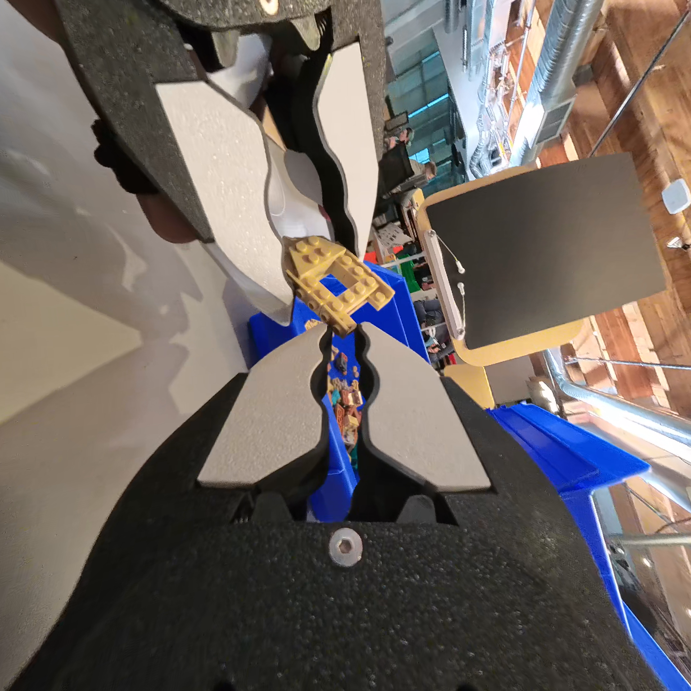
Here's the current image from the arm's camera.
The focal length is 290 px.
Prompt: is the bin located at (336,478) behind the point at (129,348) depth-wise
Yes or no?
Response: yes

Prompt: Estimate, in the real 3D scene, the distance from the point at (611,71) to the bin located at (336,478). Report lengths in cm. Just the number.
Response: 547.8

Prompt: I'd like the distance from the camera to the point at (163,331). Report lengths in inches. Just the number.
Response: 6.6

